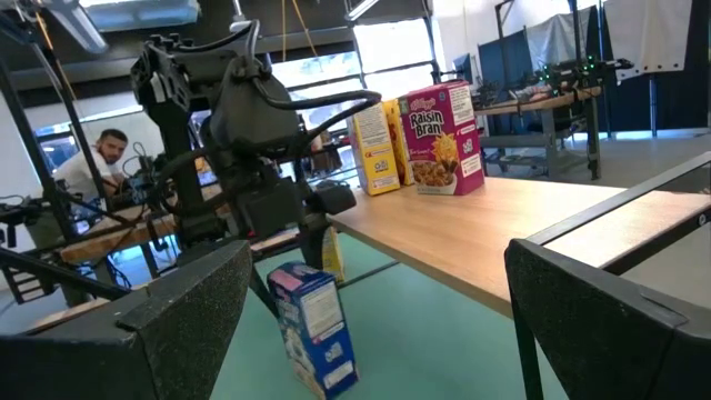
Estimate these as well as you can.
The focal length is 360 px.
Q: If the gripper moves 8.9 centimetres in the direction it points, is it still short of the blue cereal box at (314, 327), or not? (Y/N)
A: Y
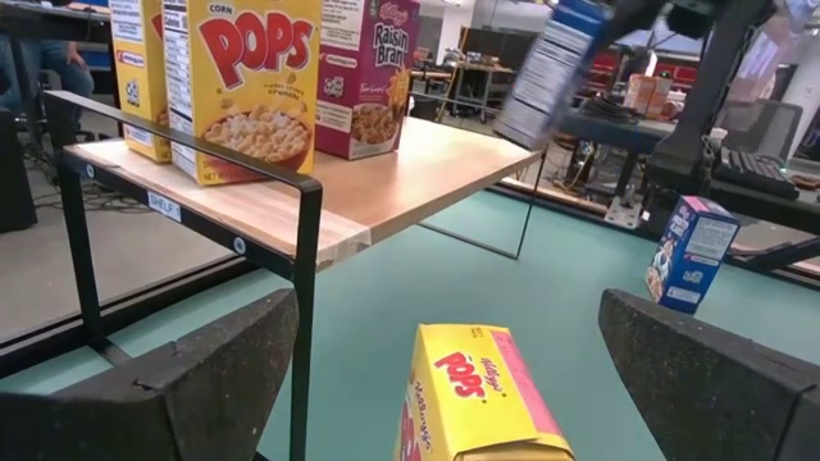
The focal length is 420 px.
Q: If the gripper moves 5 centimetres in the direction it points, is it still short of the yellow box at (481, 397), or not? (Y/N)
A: N
